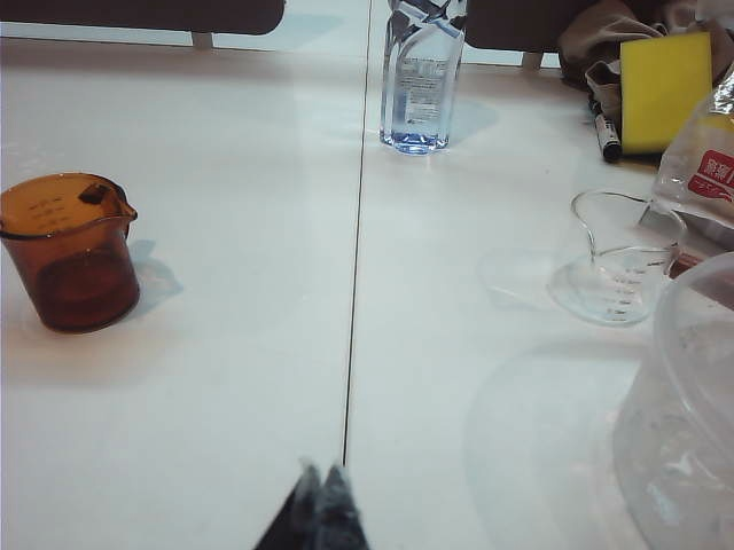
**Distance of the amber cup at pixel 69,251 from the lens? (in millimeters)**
241 millimeters

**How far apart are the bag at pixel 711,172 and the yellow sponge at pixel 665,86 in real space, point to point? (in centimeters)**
14.0 centimeters

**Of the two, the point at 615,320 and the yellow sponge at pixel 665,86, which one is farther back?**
the yellow sponge at pixel 665,86

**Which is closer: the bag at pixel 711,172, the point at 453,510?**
the point at 453,510

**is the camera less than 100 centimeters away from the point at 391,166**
yes

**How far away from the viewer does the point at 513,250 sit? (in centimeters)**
34.4 centimeters

